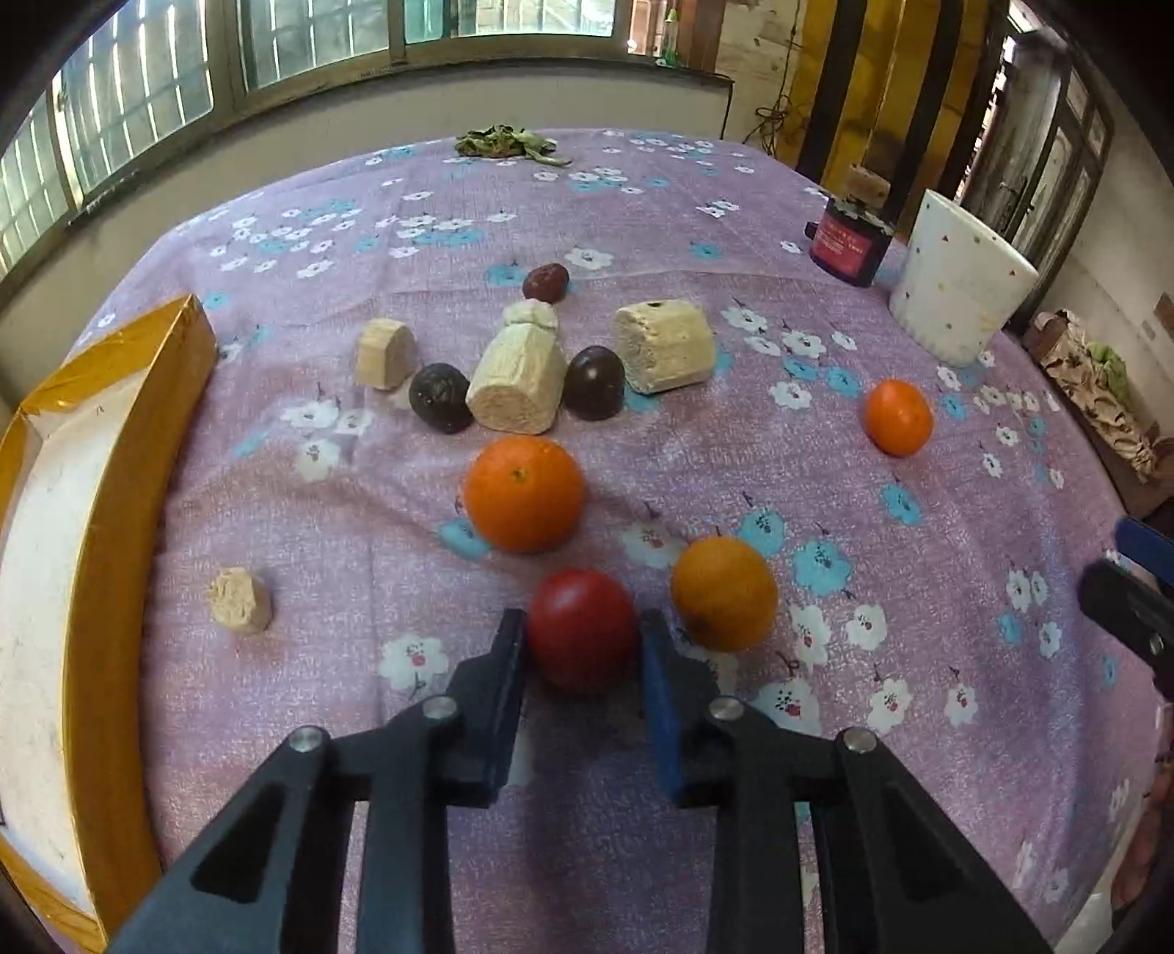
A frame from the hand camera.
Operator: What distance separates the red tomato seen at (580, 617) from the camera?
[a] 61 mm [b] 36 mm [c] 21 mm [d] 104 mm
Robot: [d] 104 mm
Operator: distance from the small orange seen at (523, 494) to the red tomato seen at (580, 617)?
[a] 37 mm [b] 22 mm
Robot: [a] 37 mm
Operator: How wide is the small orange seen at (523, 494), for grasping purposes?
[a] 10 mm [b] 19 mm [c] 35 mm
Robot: [c] 35 mm
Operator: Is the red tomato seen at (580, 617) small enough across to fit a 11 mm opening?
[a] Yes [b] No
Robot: [b] No
